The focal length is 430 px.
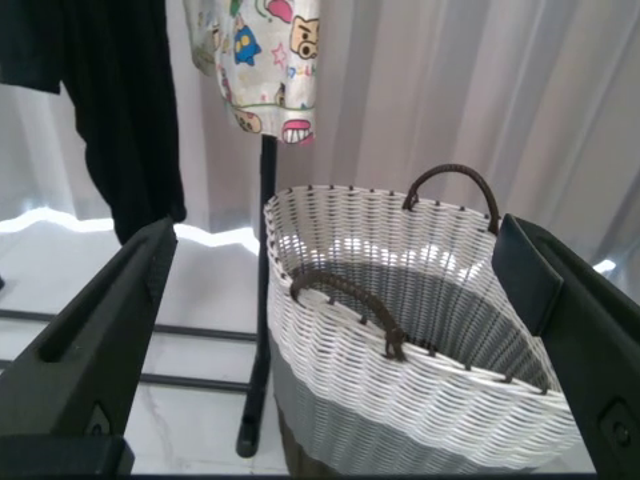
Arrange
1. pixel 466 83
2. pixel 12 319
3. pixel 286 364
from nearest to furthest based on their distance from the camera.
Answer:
pixel 286 364 → pixel 12 319 → pixel 466 83

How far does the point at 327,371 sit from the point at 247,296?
638 millimetres

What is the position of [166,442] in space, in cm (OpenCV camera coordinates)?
(-28.0, 36.8, 77.1)

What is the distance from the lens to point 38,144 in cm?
128.6

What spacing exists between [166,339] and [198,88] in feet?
2.252

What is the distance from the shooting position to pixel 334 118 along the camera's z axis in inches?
47.94

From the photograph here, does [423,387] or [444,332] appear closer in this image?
[423,387]

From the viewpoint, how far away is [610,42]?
113.7 cm

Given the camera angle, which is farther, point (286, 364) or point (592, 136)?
point (592, 136)

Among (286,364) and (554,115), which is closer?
(286,364)

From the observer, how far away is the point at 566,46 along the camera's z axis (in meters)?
1.143

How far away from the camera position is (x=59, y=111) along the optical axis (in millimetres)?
1224

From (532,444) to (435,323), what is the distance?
0.339 m

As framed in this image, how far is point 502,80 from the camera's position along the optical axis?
1.190m

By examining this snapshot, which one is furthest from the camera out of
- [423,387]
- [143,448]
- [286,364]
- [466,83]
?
[466,83]

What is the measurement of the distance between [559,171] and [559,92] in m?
0.238

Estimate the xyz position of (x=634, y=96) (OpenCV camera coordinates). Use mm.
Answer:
(854, -390, 1193)

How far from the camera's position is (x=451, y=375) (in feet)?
1.402

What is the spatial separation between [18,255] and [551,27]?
1530 millimetres

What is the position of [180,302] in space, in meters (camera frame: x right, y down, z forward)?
(-0.350, 0.155, 1.071)

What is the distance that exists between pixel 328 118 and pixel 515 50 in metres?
0.520

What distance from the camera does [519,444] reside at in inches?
17.87

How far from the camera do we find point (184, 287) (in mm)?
1120
